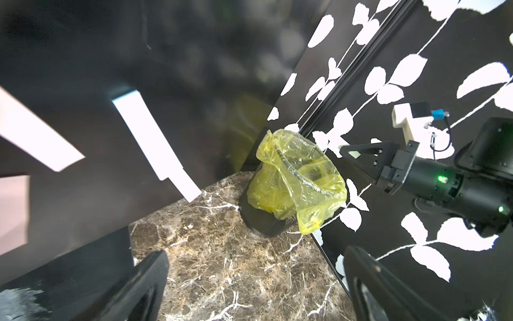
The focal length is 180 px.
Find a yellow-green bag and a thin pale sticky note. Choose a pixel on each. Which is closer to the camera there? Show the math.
Yellow-green bag: at (298, 185), depth ≈ 43.0 cm
Thin pale sticky note: at (47, 149), depth ≈ 12.9 cm
Depths: 12.9 < 43.0
Closer to the camera: thin pale sticky note
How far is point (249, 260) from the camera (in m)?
0.512
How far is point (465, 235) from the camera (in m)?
0.467
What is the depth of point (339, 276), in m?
0.639
